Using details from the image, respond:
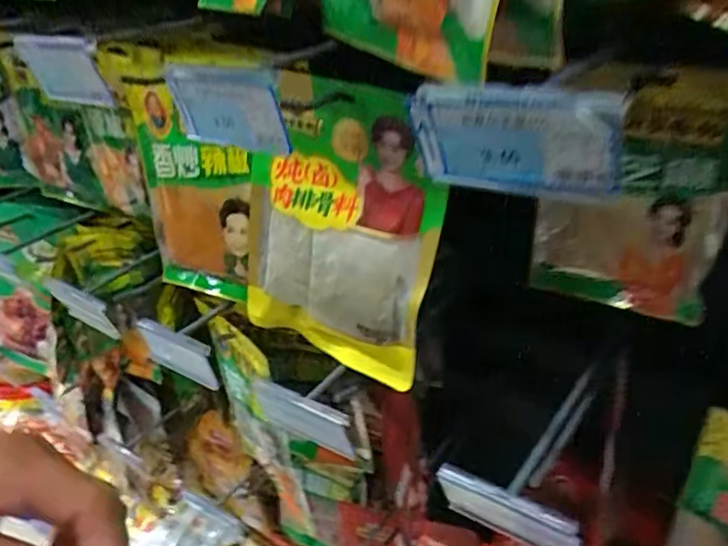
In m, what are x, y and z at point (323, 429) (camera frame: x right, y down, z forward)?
(-0.028, 0.109, 0.434)

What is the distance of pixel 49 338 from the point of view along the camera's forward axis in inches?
33.64

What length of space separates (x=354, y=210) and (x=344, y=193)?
14 millimetres

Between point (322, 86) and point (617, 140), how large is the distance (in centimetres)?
25.9

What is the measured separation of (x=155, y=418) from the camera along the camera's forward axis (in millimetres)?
901

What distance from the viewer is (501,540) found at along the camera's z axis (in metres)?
0.632

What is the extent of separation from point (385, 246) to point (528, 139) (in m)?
0.200

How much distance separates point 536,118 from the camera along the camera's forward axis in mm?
227

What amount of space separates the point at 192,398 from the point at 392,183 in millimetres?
445

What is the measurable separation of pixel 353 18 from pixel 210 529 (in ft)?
3.105

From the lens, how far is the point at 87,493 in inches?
10.40

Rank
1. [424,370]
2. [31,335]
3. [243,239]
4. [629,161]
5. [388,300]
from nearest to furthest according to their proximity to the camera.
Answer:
[629,161], [388,300], [243,239], [424,370], [31,335]

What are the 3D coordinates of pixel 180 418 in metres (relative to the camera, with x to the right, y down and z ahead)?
(-0.258, 0.205, 0.873)

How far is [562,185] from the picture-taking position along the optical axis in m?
0.244

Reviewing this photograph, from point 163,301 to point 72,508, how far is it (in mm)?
414

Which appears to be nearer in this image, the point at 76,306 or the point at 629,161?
the point at 629,161

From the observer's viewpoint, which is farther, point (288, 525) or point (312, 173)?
point (288, 525)

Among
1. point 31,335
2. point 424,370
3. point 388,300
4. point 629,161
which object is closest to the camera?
point 629,161

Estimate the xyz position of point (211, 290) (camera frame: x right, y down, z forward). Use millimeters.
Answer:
(-139, 16, 565)

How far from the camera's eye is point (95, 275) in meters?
0.787

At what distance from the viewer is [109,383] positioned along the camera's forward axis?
2.414 feet

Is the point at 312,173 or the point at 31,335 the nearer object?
the point at 312,173

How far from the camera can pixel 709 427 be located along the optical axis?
0.448 m
